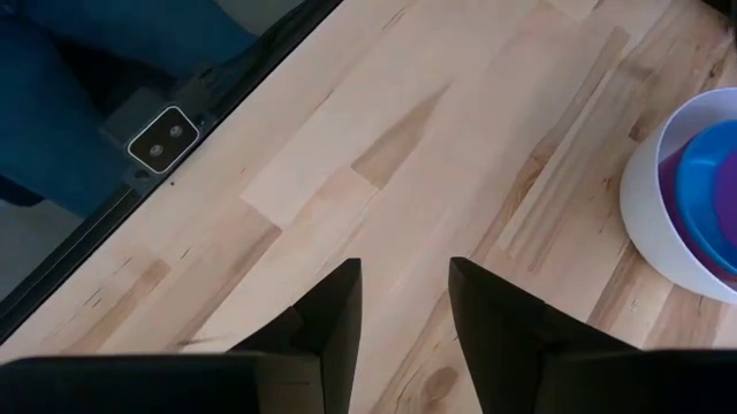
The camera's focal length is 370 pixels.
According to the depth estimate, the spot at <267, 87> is 30.7 centimeters from the camera.
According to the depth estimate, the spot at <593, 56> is 34.0 centimeters from the camera.
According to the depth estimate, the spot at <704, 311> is 28.6 centimeters from the camera.
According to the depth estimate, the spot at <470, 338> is 8.9 centimeters from the camera.
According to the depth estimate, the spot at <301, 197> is 28.6 centimeters from the camera.
